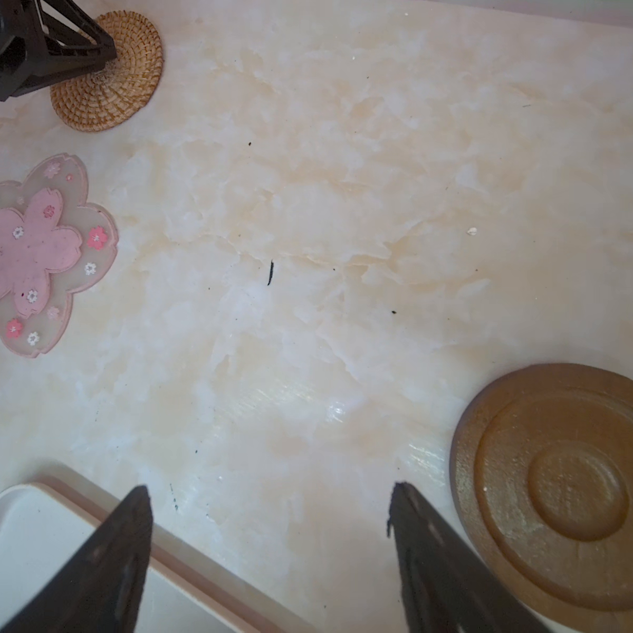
> Along the approach axis, how far is the woven rattan coaster at (94, 102) ahead of the jaws? (in centimetres)
27.1
> Along the approach axis, how far is the pink flower coaster at (41, 238) ahead of the jaws? (in centimetres)
21.4
> Along the approach axis, how far is the brown coaster at (590, 489) ahead of the jaws? (in centimetres)
5.4
> Give me the side offset to the brown coaster at (590, 489), measured from the fingertips. (in centimetres) Use signs: + is right.
+15.4
